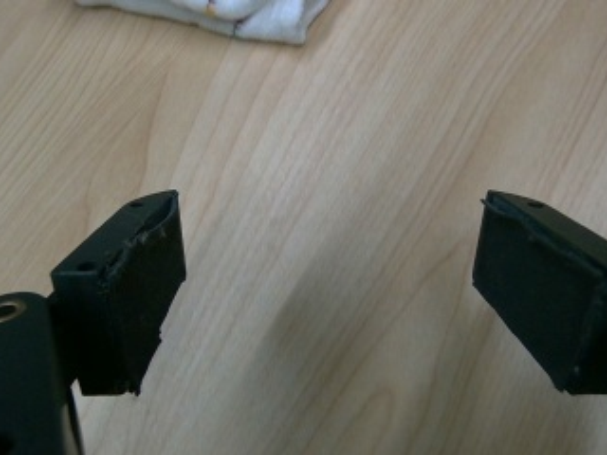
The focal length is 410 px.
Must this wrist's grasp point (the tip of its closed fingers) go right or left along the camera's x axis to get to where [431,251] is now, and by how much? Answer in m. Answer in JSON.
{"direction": "right", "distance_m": 0.028}

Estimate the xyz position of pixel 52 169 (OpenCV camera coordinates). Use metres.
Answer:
(-0.104, -0.024, 0.167)

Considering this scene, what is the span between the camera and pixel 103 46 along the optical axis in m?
0.186

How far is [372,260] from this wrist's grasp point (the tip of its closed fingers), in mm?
17

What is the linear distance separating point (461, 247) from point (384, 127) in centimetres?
4.7

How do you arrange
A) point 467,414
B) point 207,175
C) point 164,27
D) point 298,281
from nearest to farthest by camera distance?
point 467,414 → point 298,281 → point 207,175 → point 164,27

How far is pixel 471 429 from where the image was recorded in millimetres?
104

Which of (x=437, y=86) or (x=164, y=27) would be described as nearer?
(x=437, y=86)

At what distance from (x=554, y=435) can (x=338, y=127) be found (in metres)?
0.107

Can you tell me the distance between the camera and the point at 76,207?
0.157m

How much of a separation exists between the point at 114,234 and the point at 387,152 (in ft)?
0.292

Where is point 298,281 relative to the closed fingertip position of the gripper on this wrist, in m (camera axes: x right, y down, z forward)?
(-0.011, 0.010, 0.015)

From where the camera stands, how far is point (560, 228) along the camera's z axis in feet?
0.253

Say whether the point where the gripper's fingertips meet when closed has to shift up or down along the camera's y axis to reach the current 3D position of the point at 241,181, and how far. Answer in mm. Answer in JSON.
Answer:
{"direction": "up", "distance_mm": 23}

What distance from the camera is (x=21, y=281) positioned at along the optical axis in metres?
0.152

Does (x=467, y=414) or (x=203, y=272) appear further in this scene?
(x=203, y=272)

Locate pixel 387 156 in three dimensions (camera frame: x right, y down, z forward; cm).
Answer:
(2.7, -2.3, 13.4)

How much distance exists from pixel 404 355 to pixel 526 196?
5.8 centimetres

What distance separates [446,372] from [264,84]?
117 mm

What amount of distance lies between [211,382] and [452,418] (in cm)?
6.8

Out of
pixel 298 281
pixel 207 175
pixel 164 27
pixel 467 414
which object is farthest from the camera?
pixel 164 27

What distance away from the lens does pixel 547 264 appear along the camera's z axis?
0.077m

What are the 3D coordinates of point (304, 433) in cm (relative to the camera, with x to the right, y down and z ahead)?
(0.0, 5.7, 11.3)

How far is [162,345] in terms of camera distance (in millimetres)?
131

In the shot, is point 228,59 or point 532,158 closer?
point 532,158

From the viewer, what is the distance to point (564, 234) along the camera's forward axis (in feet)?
0.246

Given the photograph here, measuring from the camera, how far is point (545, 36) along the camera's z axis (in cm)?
13.6
